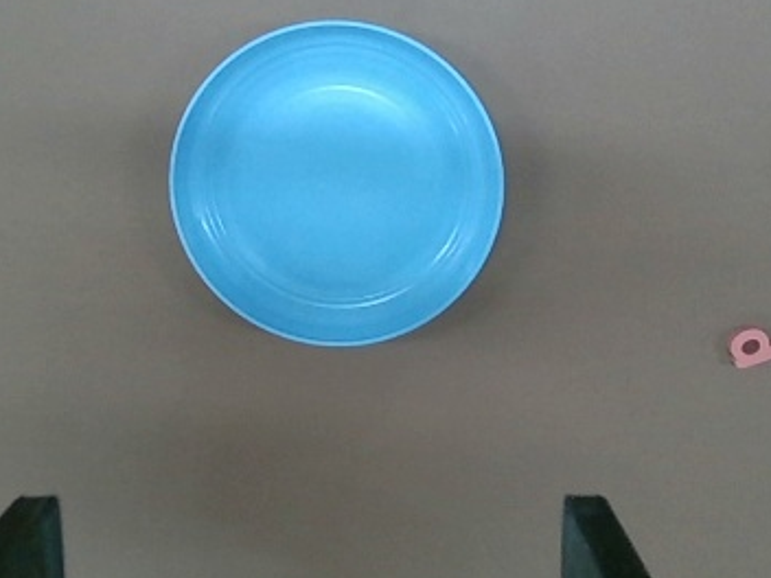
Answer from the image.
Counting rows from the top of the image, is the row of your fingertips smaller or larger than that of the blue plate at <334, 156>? Larger
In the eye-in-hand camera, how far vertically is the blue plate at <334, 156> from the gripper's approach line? Up: 5.3 cm
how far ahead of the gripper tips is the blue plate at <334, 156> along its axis Approximately 36.0 cm
